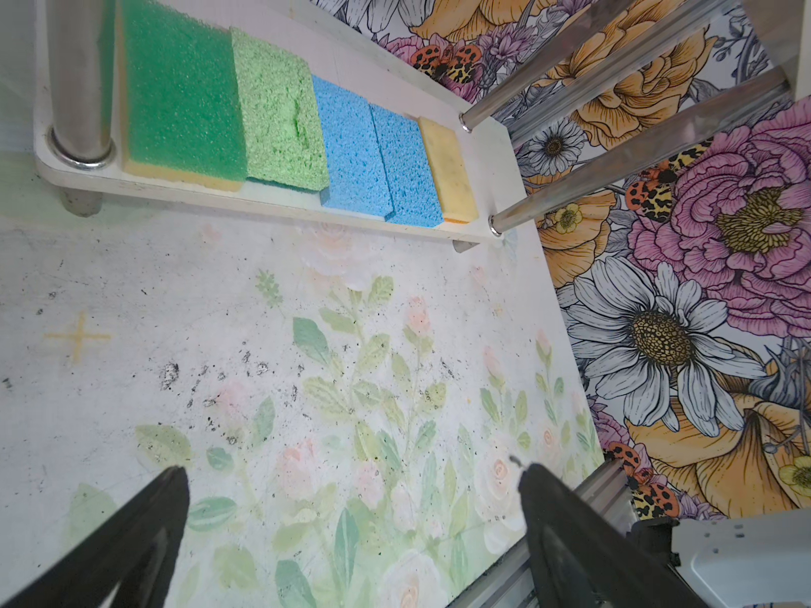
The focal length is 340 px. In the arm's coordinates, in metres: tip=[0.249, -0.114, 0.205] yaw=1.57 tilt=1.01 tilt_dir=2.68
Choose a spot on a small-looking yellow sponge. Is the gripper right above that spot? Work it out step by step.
Small-looking yellow sponge: at (447, 167)
Going straight down, the gripper lands at: (188, 464)
Error right in the picture ≈ 0.214 m
Error up in the picture ≈ 0.293 m
Picture right, in the arm's axes = (cos(yaw), sin(yaw)) = (cos(1.57), sin(1.57)) = (0.001, 1.000)
Picture up, in the arm's axes = (-sin(yaw), cos(yaw)) = (-1.000, 0.001)
Move = error right × picture right + error up × picture up = 0.214 × (0.001, 1.000) + 0.293 × (-1.000, 0.001) = (-0.293, 0.214) m
New position = tip + move = (0.249, -0.114) + (-0.293, 0.214) = (-0.044, 0.100) m
Distance to move = √((-0.293)² + 0.214²) = 0.363 m
Lined up (within 0.02 m)? 0.363 ≥ 0.02, so no
